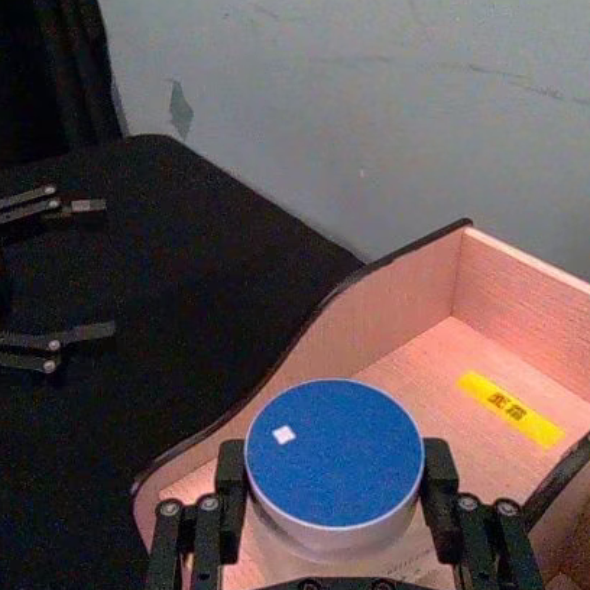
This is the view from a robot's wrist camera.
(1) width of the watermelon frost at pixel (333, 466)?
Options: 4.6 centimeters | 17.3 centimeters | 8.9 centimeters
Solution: 4.6 centimeters
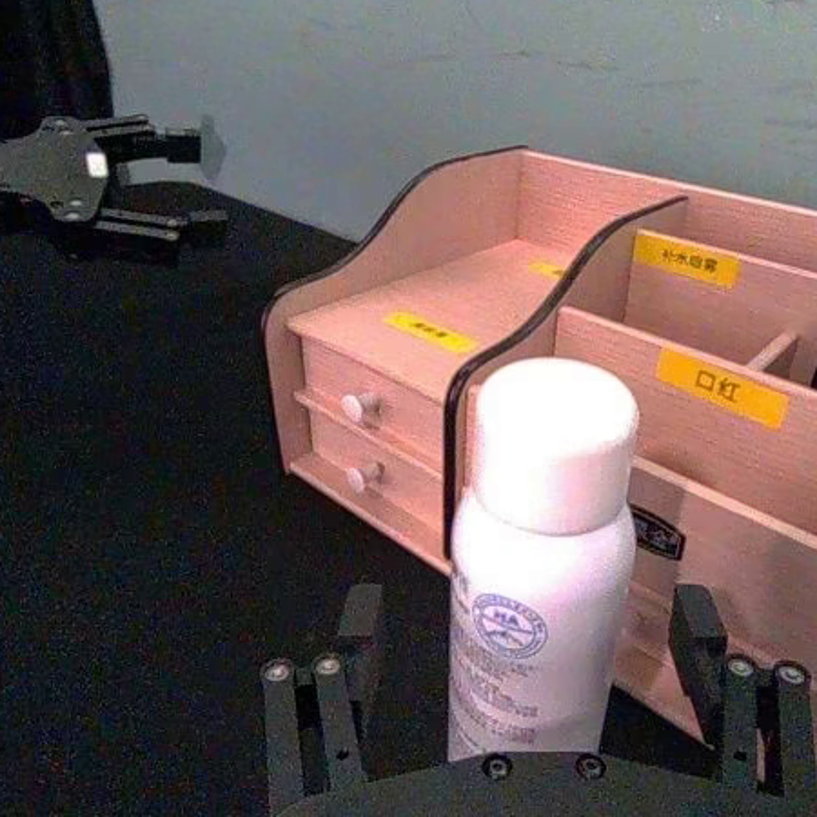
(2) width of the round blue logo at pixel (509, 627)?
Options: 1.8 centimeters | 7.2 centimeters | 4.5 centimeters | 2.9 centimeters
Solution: 1.8 centimeters
